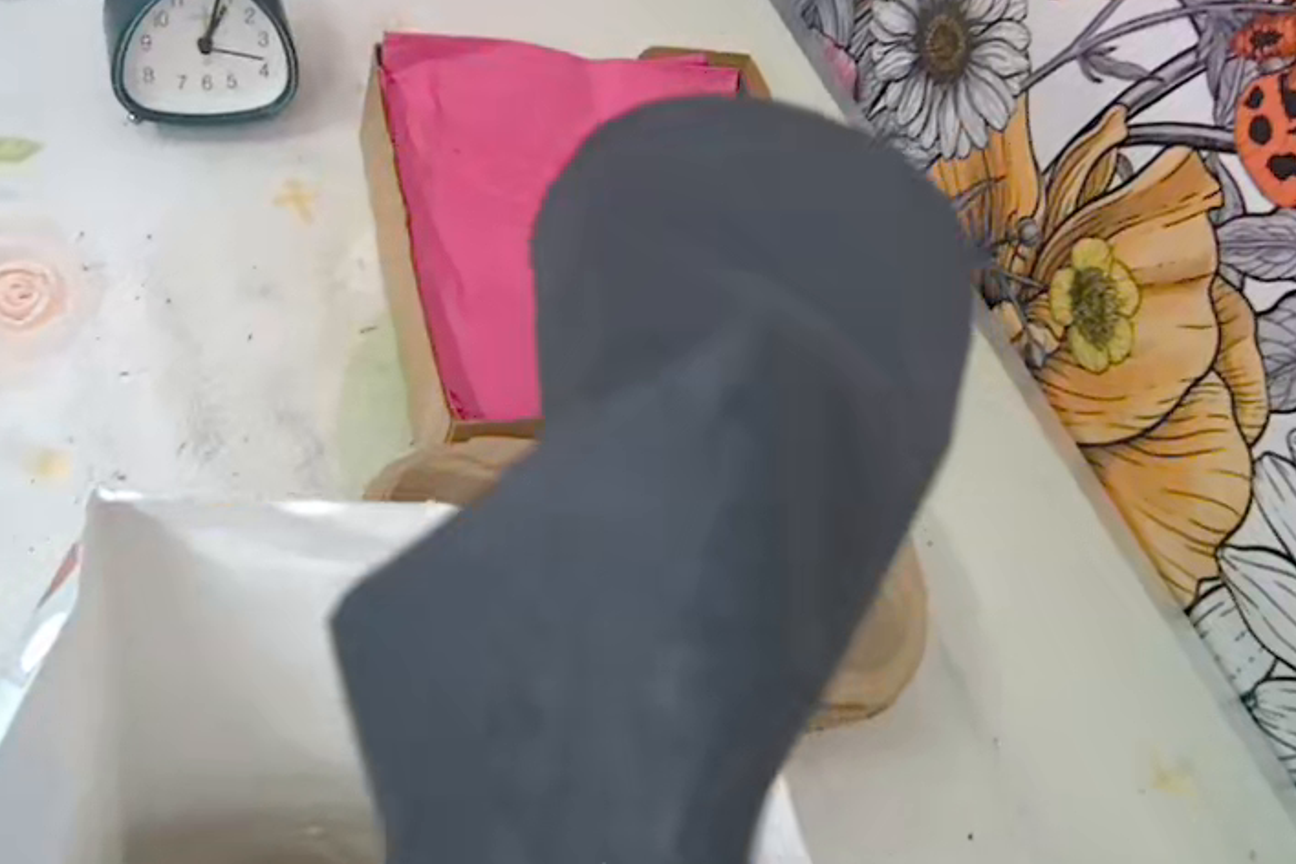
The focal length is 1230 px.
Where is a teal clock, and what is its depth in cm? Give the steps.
Position in the image: (194, 21)
Edge pixels: (106, 20), (280, 10)
Apparent size = √((280 − 106)² + (20 − 10)²) = 174 px
Physical size ≈ 7.7 cm
Depth = focal length × physical size ÷ apparent size = 1230 × 7.7 ÷ 174 = 54.4 cm
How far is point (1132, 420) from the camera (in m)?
0.628
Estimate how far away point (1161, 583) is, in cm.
61.8
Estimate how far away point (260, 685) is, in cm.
27.9
